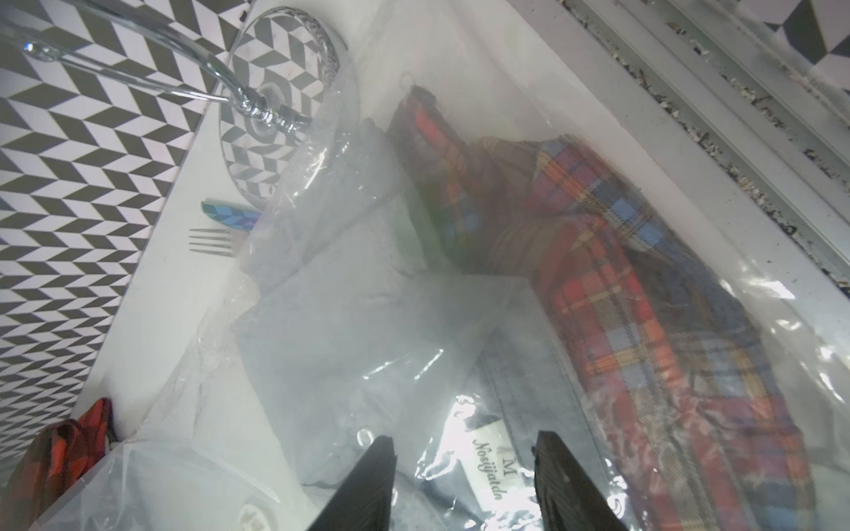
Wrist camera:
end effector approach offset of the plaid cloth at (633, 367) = 4.1 centimeters.
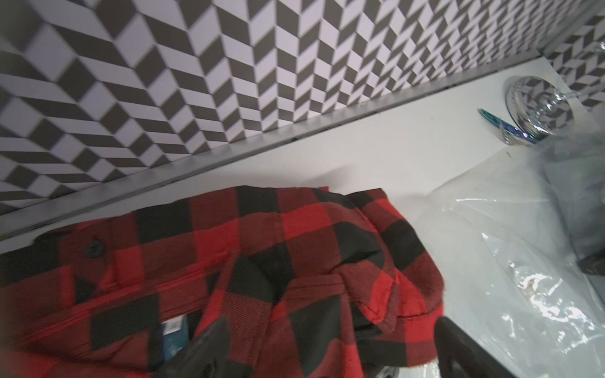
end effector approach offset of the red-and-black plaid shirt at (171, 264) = 6.4 centimeters.
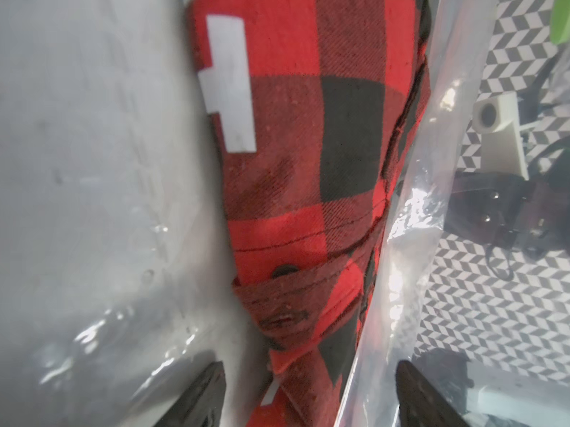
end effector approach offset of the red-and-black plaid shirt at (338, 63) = 2.2 centimeters.
